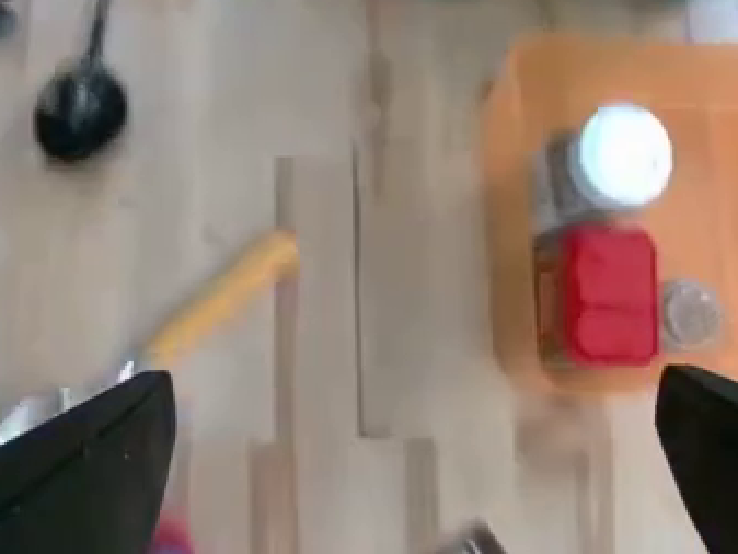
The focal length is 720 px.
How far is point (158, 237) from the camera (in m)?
0.374
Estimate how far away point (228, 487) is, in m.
0.362
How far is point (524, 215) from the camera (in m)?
0.373
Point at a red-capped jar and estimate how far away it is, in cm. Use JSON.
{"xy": [612, 305], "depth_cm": 32.8}
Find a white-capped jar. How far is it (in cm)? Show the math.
Location: (623, 154)
Edge pixels: (537, 178), (671, 143)
Span in pixels = √((671 - 537)² + (178 - 143)²) = 138 px
Actual span ≈ 6.3 cm
Depth = focal length · actual span / span in pixels = 720 · 6.3 / 138 = 32.9 cm
